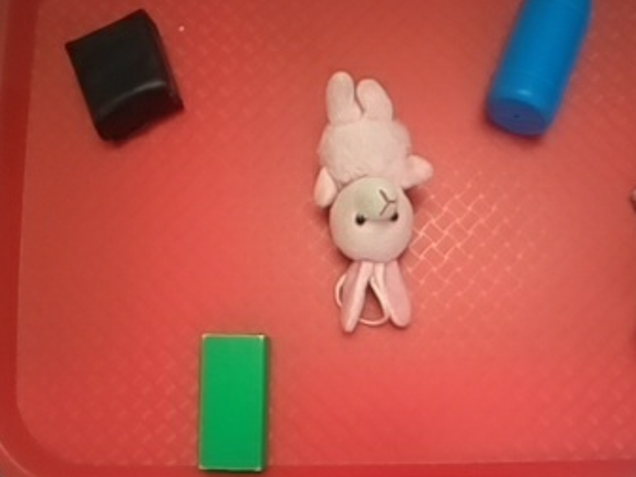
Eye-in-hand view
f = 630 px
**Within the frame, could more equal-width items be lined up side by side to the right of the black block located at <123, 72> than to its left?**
yes

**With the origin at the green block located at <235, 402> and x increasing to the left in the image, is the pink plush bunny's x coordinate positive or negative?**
negative

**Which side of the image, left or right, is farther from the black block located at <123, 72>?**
right

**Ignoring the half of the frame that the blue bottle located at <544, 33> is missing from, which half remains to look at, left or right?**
right

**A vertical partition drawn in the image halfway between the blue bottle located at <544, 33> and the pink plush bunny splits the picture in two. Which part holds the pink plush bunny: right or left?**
left

